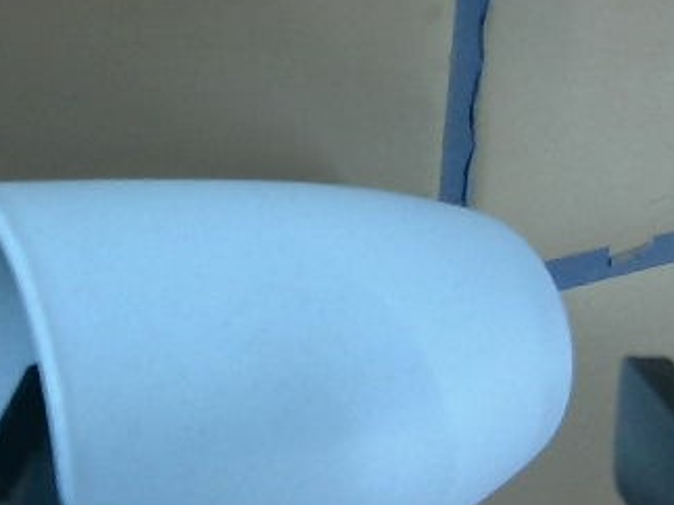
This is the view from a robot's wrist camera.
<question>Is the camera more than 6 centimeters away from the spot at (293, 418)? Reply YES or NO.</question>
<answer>YES</answer>
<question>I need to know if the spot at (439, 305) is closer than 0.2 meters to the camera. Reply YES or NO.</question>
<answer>YES</answer>
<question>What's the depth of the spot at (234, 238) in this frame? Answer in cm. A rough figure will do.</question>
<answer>Approx. 14 centimeters</answer>
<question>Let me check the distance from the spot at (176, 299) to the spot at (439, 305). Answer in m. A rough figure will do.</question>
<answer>Approx. 0.05 meters</answer>
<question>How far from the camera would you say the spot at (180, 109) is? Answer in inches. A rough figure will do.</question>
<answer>Approx. 8 inches</answer>
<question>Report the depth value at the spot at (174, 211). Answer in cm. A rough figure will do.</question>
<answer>Approx. 14 centimeters</answer>
